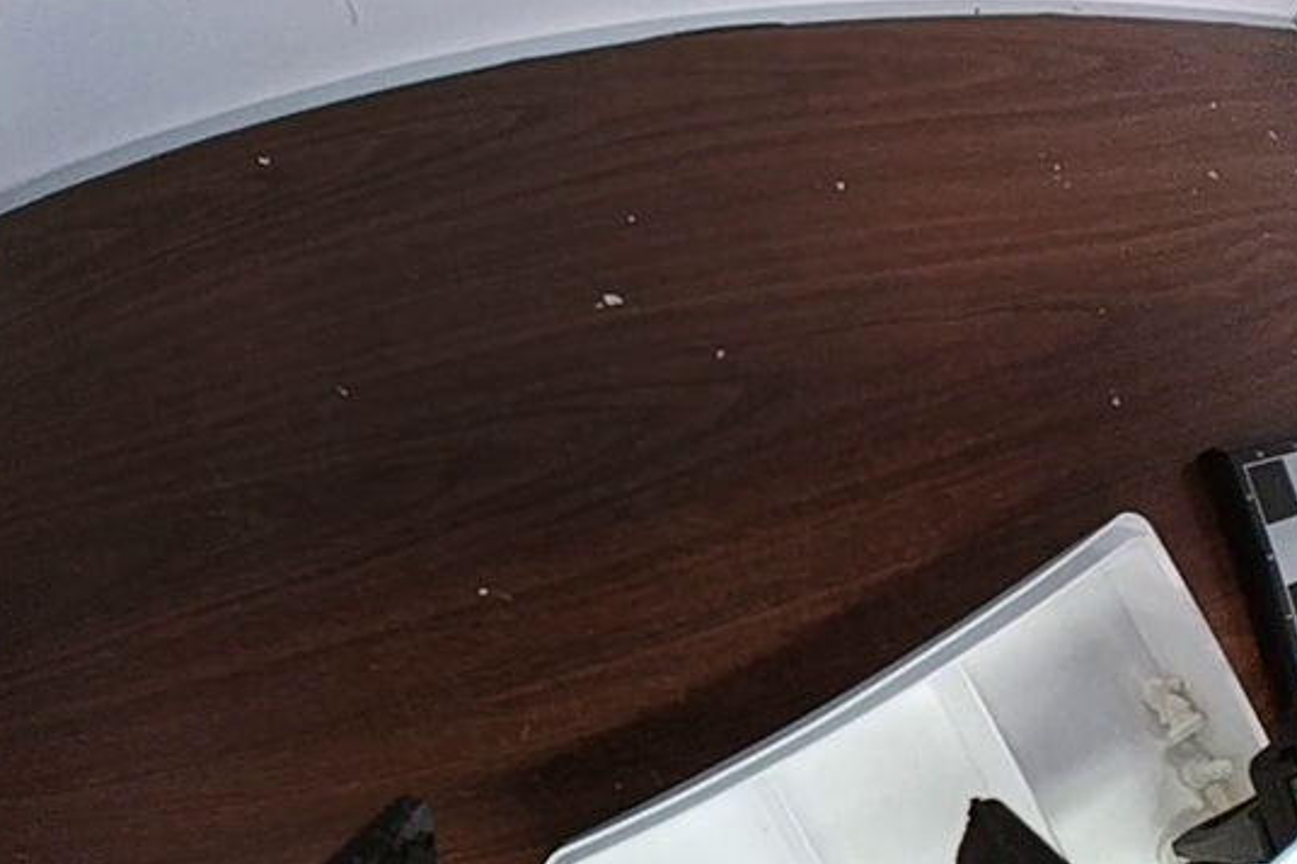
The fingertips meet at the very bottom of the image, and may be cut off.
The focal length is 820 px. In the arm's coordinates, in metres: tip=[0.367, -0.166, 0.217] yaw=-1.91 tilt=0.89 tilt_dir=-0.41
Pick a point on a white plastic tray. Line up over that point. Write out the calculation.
White plastic tray: pixel (797, 862)
Where the gripper would land: (652, 821)
Offset right in the picture ~ 0.056 m
Offset up in the picture ~ -0.016 m
Picture right, in the arm's axes = (cos(yaw), sin(yaw)) = (cos(-1.91), sin(-1.91)) = (-0.333, -0.943)
Picture up, in the arm's axes = (-sin(yaw), cos(yaw)) = (0.943, -0.333)
Move = offset right * picture right + offset up * picture up = 0.056 * (-0.333, -0.943) + (-0.016) * (0.943, -0.333) = (-0.034, -0.047) m
Target = tip + move = (0.367, -0.166) + (-0.034, -0.047) = (0.333, -0.213) m
Distance to move = sqrt((-0.034)**2 + (-0.047)**2) = 0.058 m
Lined up before the move (within 0.02 m)? 0.058 >= 0.02, so no
